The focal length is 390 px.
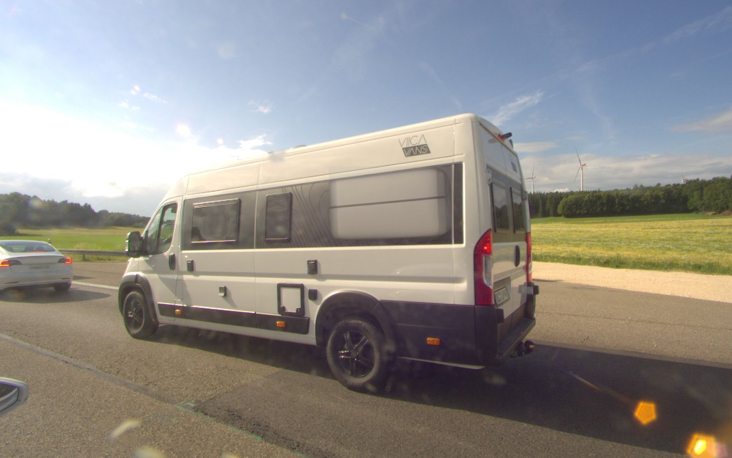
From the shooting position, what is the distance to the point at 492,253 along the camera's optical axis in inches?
139

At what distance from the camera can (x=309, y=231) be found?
4.07 metres

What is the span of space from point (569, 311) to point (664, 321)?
1.52 m

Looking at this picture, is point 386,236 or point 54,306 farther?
point 54,306

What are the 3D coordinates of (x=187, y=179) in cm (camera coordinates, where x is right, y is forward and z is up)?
(-248, 540, 66)

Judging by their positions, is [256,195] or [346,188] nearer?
[346,188]

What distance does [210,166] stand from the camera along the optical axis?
204 inches

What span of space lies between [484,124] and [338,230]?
164cm

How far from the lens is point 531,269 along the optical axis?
4.56m

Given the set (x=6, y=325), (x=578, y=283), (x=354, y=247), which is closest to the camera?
(x=354, y=247)

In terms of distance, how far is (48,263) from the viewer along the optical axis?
10.3m

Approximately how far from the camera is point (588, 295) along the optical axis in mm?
10077

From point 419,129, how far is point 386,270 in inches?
50.4

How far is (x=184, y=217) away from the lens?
530cm

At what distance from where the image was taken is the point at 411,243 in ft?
11.3

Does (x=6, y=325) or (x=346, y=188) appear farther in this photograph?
(x=6, y=325)

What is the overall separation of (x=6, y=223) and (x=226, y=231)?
61.3 feet

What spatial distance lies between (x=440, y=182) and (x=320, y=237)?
1375 millimetres

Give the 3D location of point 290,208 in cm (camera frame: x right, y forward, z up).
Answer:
(-81, 414, 21)

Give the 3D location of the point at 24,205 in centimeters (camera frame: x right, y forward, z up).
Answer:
(-1579, 1803, 106)

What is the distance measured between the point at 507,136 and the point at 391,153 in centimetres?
132

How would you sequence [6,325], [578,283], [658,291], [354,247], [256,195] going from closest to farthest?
[354,247]
[256,195]
[6,325]
[658,291]
[578,283]

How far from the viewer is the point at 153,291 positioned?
559 centimetres
